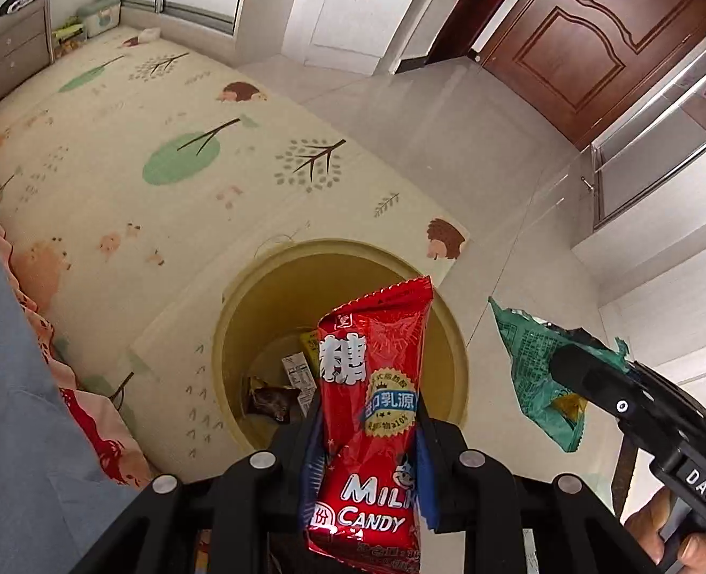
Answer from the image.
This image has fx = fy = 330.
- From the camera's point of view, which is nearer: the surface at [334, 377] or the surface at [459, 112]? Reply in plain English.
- Between the surface at [334, 377] and the surface at [459, 112], the lens is nearest to the surface at [334, 377].
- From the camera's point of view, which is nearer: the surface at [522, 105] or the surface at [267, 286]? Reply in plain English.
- Between the surface at [522, 105] and the surface at [267, 286], the lens is nearest to the surface at [267, 286].
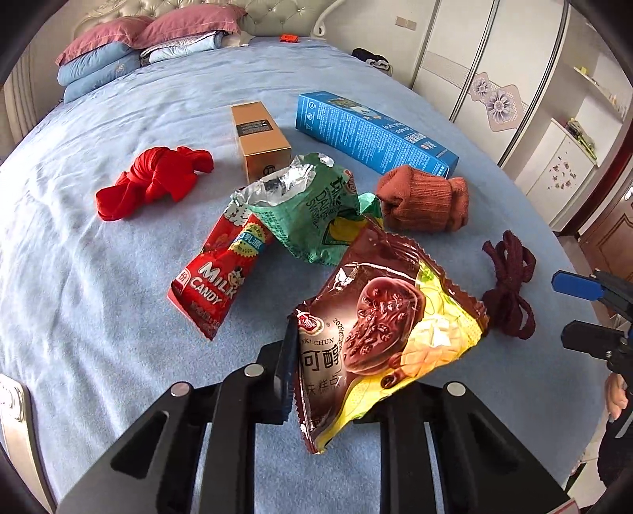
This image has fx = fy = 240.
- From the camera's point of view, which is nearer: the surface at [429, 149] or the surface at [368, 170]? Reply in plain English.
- Between the surface at [429, 149] and the surface at [368, 170], the lens is nearest to the surface at [429, 149].
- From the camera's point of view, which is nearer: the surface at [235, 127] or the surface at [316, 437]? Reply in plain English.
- Between the surface at [235, 127] and the surface at [316, 437], the lens is nearest to the surface at [316, 437].
